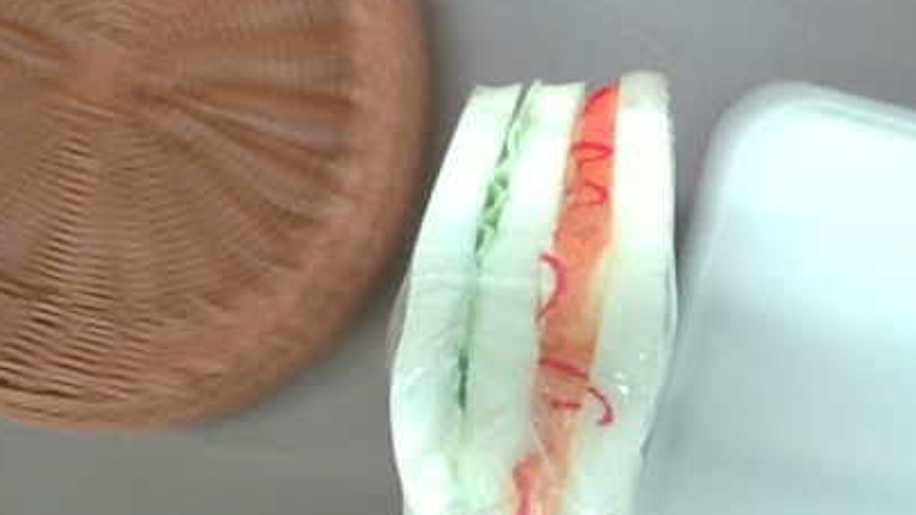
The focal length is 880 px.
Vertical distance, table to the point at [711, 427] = 0.0 centimeters
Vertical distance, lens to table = 38.4 centimeters
